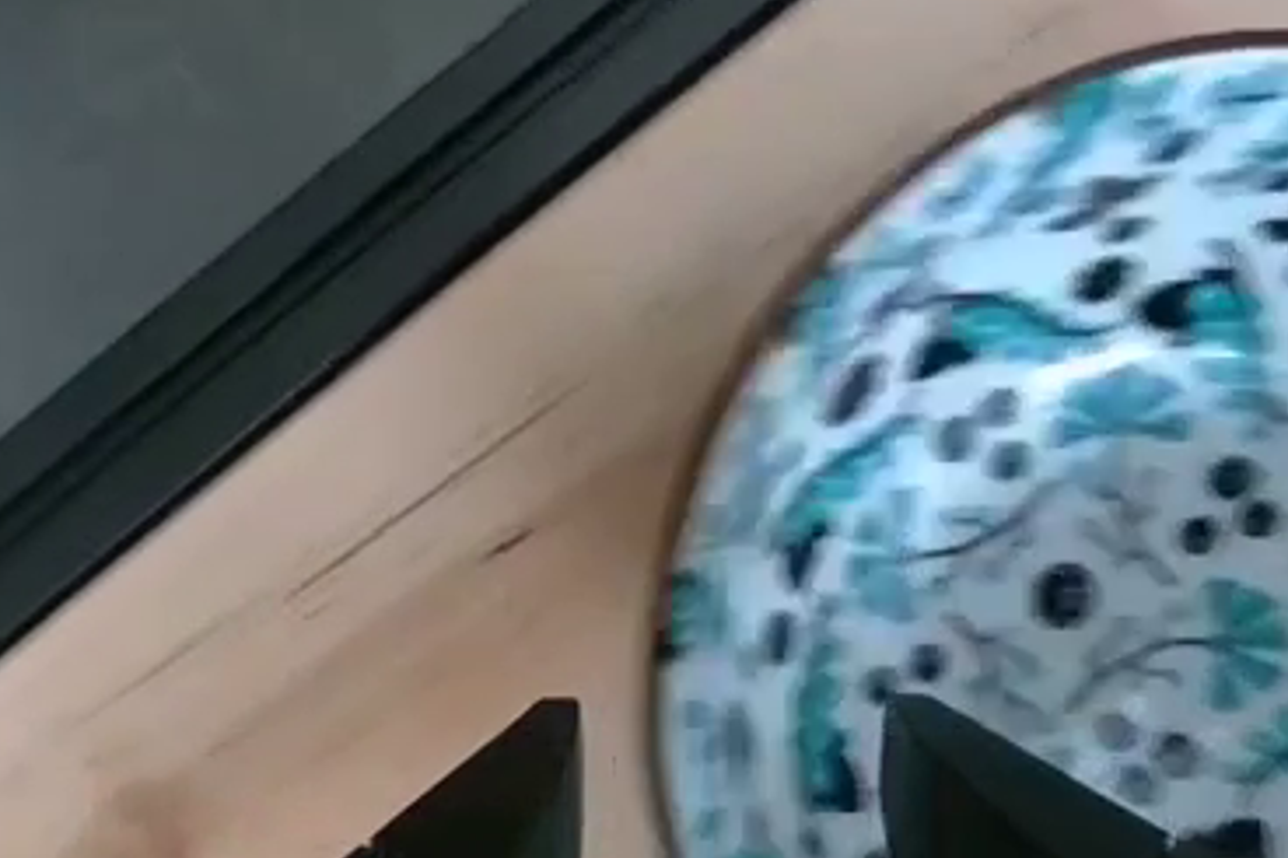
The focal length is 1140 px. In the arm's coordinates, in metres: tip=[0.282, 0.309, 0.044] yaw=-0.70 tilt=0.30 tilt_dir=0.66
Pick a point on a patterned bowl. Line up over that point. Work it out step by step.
Patterned bowl: at (1219, 460)
Going straight down, the gripper lands at: (737, 733)
Error right in the image: about 0.071 m
Error up in the image: about 0.028 m
Image right, in the arm's axes = (cos(yaw), sin(yaw)) = (cos(-0.70), sin(-0.70)) = (0.765, -0.644)
Image up, in the arm's axes = (-sin(yaw), cos(yaw)) = (0.644, 0.765)
Move = error right * image right + error up * image up = 0.071 * (0.765, -0.644) + 0.028 * (0.644, 0.765) = (0.072, -0.024) m
New position = tip + move = (0.282, 0.309) + (0.072, -0.024) = (0.354, 0.285) m
Distance to move = sqrt(0.072^2 + (-0.024)^2) = 0.076 m
Already lined up (within 0.02 m)? 0.076 >= 0.02, so no
